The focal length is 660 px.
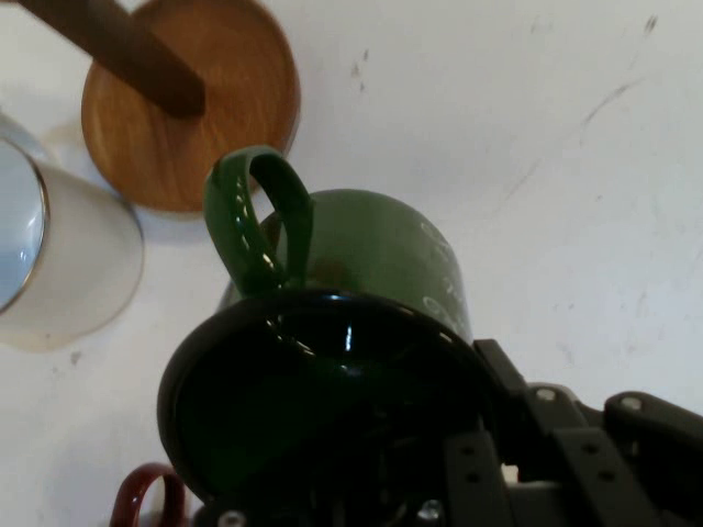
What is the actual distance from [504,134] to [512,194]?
0.037 m

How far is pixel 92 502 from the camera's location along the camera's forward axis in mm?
414

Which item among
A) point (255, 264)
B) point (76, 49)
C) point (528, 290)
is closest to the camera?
point (255, 264)

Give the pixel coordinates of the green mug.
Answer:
[374,258]

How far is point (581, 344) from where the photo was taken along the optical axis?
356 millimetres

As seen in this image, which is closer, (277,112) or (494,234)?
(494,234)

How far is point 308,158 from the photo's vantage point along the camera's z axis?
16.39 inches

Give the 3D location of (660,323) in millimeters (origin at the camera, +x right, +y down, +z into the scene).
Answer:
(160, 31, 348)

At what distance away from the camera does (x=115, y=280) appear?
16.01 inches

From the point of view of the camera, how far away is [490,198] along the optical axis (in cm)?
38.2

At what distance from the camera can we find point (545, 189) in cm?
37.5

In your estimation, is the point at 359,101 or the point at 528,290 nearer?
the point at 528,290

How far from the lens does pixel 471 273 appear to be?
377 millimetres

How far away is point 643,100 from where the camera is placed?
0.369m

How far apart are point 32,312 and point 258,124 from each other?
171 mm

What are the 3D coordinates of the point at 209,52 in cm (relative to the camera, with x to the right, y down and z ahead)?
(-9.3, -13.8, 43.6)

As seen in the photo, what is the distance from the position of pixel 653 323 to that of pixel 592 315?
2.9cm

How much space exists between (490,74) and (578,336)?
161mm
